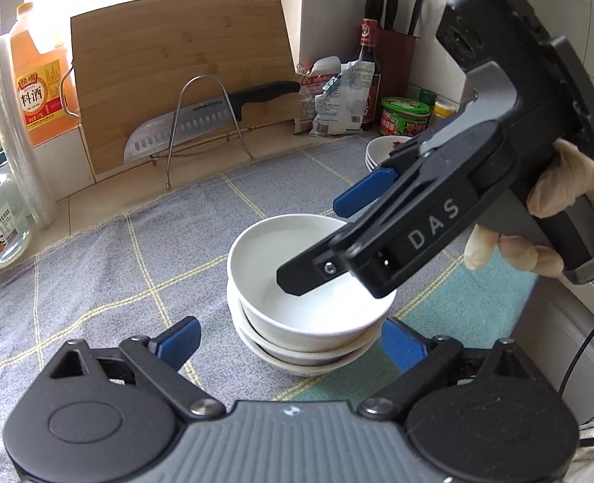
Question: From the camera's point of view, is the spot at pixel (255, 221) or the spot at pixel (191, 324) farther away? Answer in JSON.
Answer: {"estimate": "spot at pixel (255, 221)"}

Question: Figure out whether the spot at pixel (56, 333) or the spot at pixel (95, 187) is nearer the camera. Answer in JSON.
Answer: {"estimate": "spot at pixel (56, 333)"}

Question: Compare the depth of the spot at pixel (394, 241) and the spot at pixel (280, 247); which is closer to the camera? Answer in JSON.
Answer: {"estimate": "spot at pixel (394, 241)"}

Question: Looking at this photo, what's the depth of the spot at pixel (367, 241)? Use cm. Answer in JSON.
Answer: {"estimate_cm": 9.2}

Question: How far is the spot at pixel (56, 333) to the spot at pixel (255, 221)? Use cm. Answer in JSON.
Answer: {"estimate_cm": 26.1}

